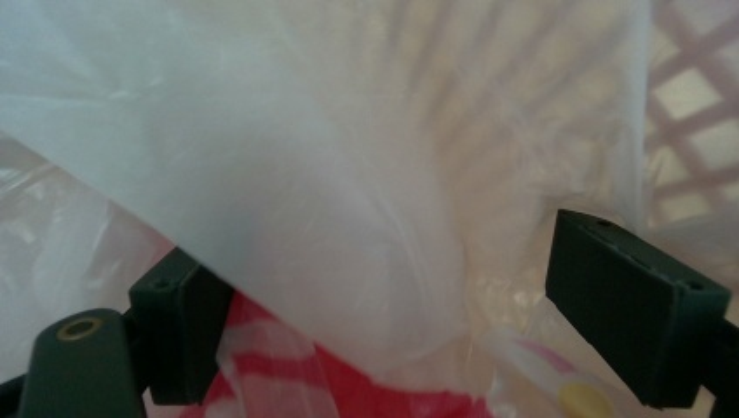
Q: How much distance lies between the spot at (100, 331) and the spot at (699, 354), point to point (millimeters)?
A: 106
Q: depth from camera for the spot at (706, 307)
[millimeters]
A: 66
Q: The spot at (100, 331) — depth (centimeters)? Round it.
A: 6
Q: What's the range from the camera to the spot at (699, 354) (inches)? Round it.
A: 3
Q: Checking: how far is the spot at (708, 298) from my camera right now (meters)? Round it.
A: 0.07
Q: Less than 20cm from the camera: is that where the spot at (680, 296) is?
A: yes
